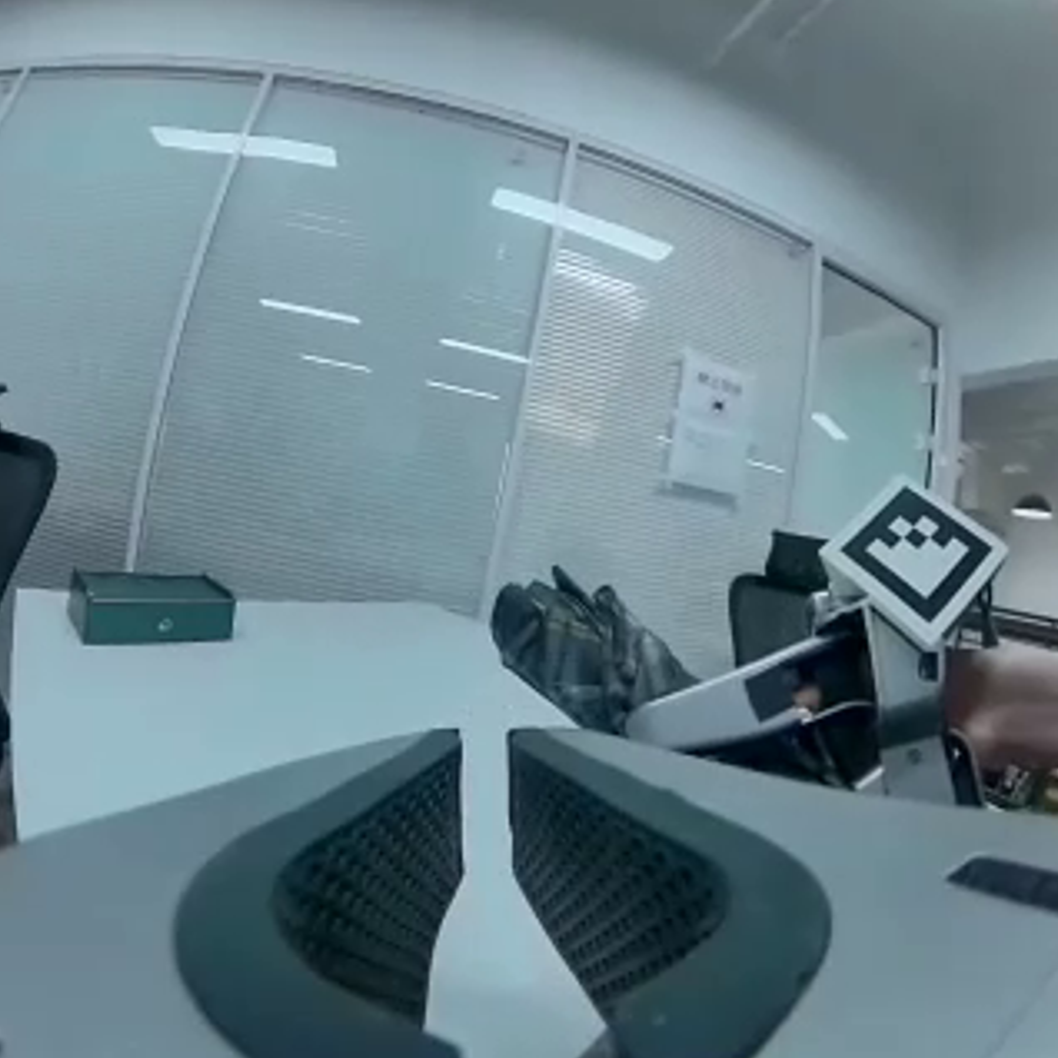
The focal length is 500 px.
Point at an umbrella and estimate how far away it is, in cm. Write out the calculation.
Position in the image: (583, 630)
Edges: (539, 693), (626, 606)
Span in pixels = √((626 − 539)² + (693 − 606)²) = 123 px
Actual span ≈ 6.2 cm
Distance from the camera = focal length × actual span ÷ span in pixels = 500 × 6.2 ÷ 123 = 25.2 cm
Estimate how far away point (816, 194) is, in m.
1.729
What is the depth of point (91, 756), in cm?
36.7
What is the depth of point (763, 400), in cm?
165.9
